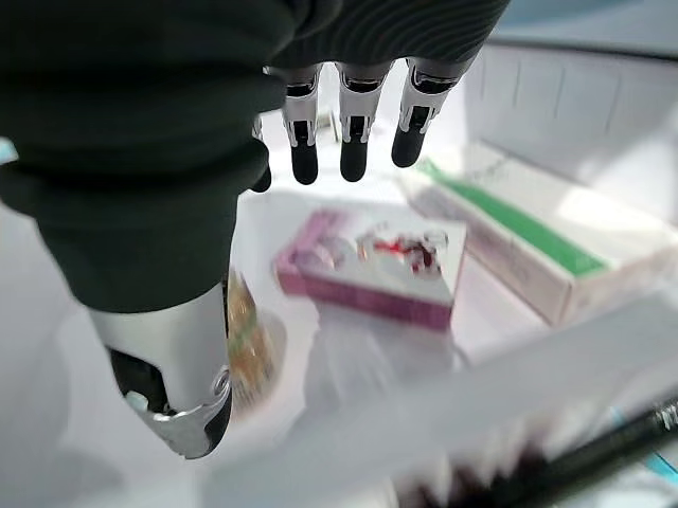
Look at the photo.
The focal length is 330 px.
depth to the point at (199, 159) = 2 inches
the point at (87, 279) vs the point at (293, 135) farther = The point at (293, 135)
closer to viewer the point at (178, 37) vs the point at (121, 358) = The point at (178, 37)
the point at (87, 279) to the point at (293, 135) dist = 4 inches
Euclidean the point at (121, 358)–the point at (178, 37) = 2 inches
